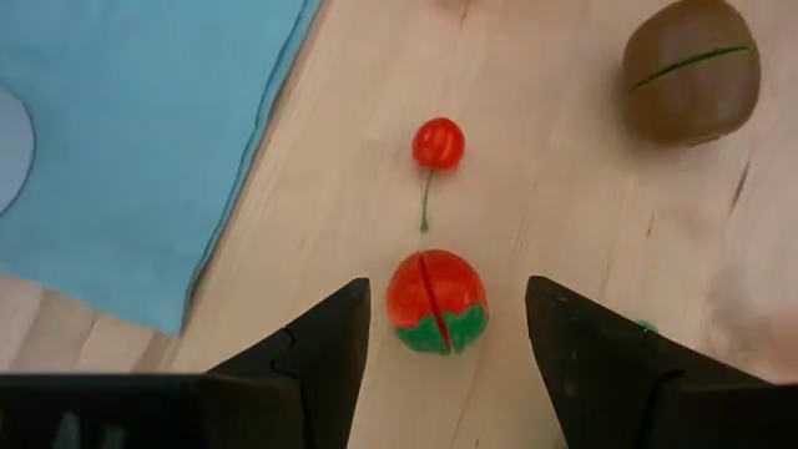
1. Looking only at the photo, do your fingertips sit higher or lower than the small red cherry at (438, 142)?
lower
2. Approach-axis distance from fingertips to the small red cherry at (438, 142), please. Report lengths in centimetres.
9.7
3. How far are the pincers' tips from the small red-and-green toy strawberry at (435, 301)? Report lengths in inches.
2.0
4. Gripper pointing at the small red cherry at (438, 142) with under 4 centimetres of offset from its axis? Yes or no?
yes
